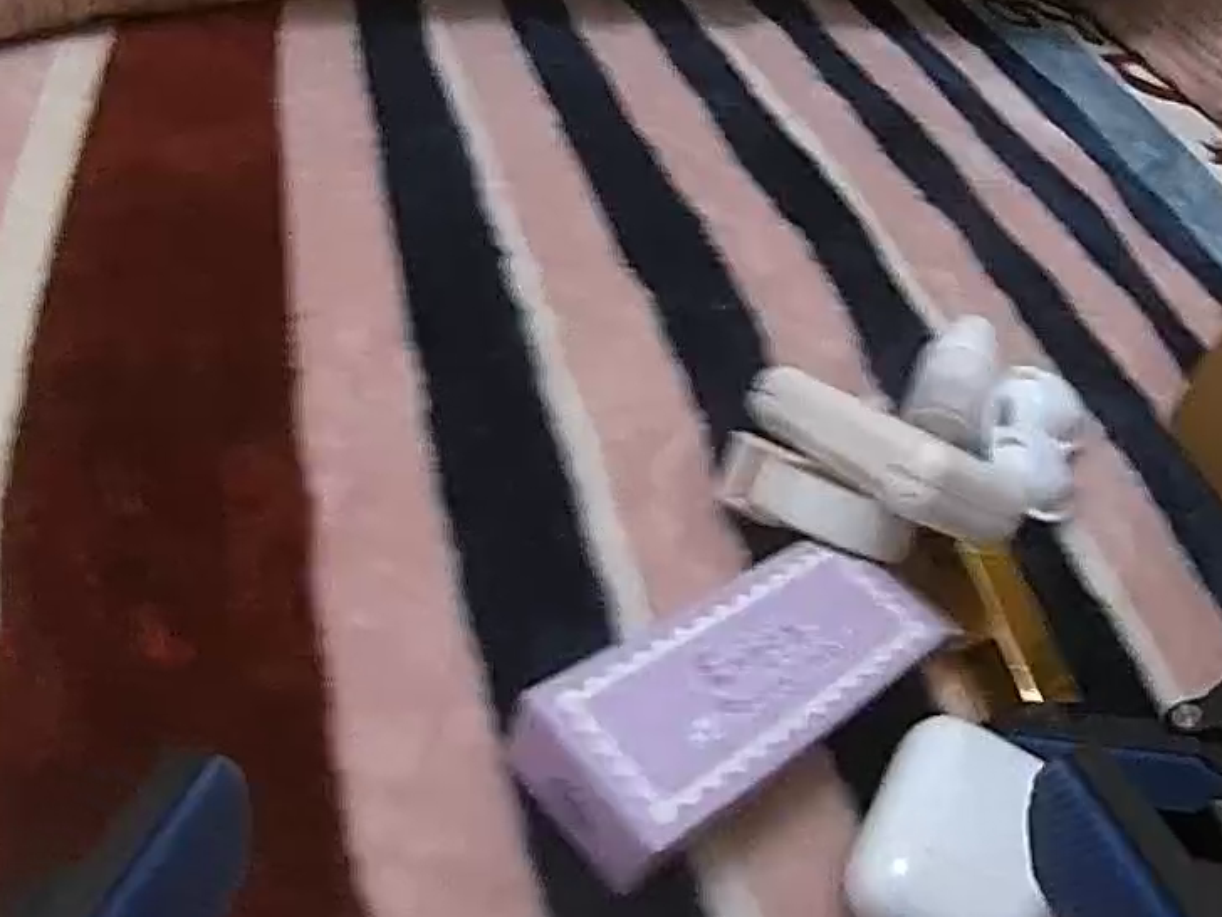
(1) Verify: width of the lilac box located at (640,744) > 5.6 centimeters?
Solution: no
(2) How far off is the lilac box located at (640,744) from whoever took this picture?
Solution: ~181 millimeters
